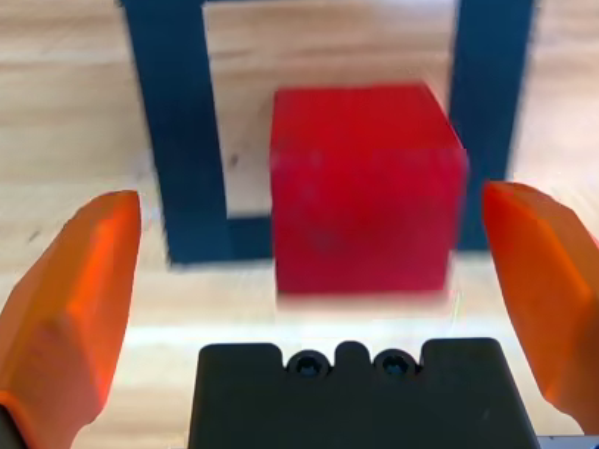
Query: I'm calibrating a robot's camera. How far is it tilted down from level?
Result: about 55 degrees
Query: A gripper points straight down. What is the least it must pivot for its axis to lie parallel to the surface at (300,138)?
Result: about 2 degrees
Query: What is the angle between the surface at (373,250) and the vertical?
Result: about 89 degrees
